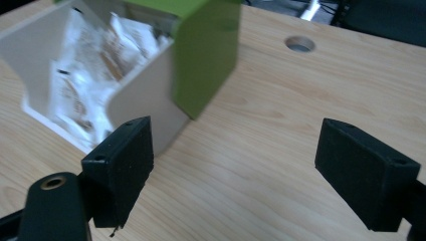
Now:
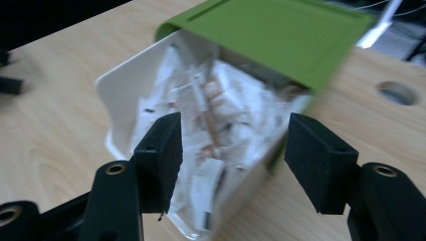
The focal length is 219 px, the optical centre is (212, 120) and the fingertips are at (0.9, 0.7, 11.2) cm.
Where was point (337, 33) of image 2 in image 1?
out of view
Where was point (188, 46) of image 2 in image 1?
[93, 11]
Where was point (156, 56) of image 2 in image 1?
[59, 20]
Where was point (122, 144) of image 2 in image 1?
[39, 106]
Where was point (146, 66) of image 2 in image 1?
[50, 30]
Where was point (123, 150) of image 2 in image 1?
[41, 111]
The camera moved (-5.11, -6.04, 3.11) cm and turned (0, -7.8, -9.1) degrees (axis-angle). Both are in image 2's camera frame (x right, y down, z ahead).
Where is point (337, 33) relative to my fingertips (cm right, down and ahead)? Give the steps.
Same point in image 1: out of view, so can't triangulate
Estimated depth ≈ 18.1 cm
Right of the camera = (x - centre x) * depth / focal length = (337 - 212) * 18.1 / 219 = 10.3 cm
Down from the camera = (y - centre y) * depth / focal length = (33 - 120) * 18.1 / 219 = -7.2 cm
Offset = (right, down, depth) - fingertips = (10.3, -7.2, 18.1) - (0.9, 0.7, 11.2) = (9.4, -7.9, 6.9) cm
Would the fingertips close on that exact spot? no
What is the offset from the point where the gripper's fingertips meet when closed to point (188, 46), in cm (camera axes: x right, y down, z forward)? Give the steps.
Same point in image 1: (93, 11)
Lens distortion: small
Corrected for the turn = (93, 11) rotated by (0, 7.8, 9.1) degrees = (146, 3)
Shift in y = 3 - 46 = -43 px
Pixels from centre = 3 - 120 = -117 px
Depth = (focal length * move down - pixels from centre * move ahead) / shift = (219 * (-6.04) - (-117) * 3.11) / (-43) = (-1322.76 - (-363.87)) / (-43) = -958.89 / (-43) = 22.3 cm
Right of the camera = (x - centre x) * depth / focal length = (188 - 212) * 22.3 / 219 = -2.4 cm
Down from the camera = (y - centre y) * depth / focal length = (46 - 120) * 22.3 / 219 = -7.5 cm
Offset = (right, down, depth) - fingertips = (-2.4, -7.5, 22.3) - (0.9, 0.7, 11.2) = (-3.3, -8.2, 11.1) cm
Would the fingertips close on that exact spot? no
